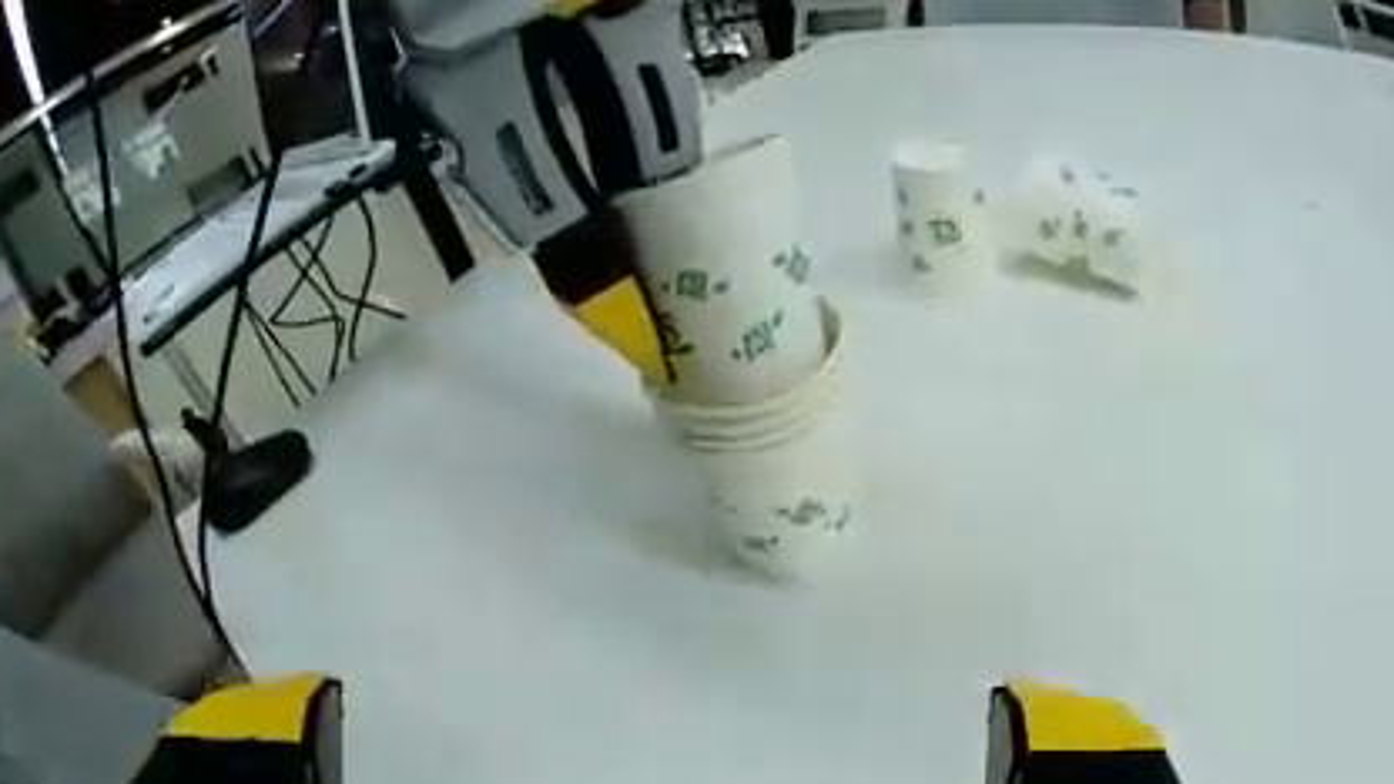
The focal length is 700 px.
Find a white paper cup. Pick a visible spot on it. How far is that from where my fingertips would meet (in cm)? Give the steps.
Where the fingertips would meet: pixel (720, 635), depth ≈ 12.8 cm
White paper cup: pixel (718, 259), depth ≈ 20.2 cm
Ahead = object depth − fingertip depth = 20.2 − 12.8 = 7.4 cm
Right of the fingertips ≈ 0.5 cm
Down from the fingertips ≈ -8.1 cm
Straight-line distance = √(ahead² + right² + down²) = √(7.4² + 0.5² + (-8.1)²) = 11.0 cm
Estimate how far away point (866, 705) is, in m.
0.216
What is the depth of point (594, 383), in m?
0.438
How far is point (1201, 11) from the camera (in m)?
1.539
